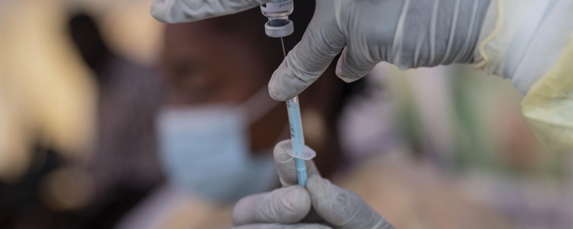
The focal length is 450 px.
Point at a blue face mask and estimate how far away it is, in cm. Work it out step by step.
Position in the image: (215, 150)
Opposite edges: (158, 133), (274, 168)
Size in the image = √((274 - 158)² + (168 - 133)²) = 121 px
True size ≈ 13.4 cm
Depth = focal length · true size / size in the image = 450 · 13.4 / 121 = 49.8 cm
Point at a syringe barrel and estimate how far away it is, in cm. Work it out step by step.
Position in the image: (297, 138)
Opposite edges: (292, 100), (302, 185)
Size in the image = √((302 - 292)² + (185 - 100)²) = 86 px
True size ≈ 6.4 cm
Depth = focal length · true size / size in the image = 450 · 6.4 / 86 = 33.5 cm
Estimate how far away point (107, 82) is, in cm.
47.0
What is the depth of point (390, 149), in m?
0.553
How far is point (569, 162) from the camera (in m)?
0.439
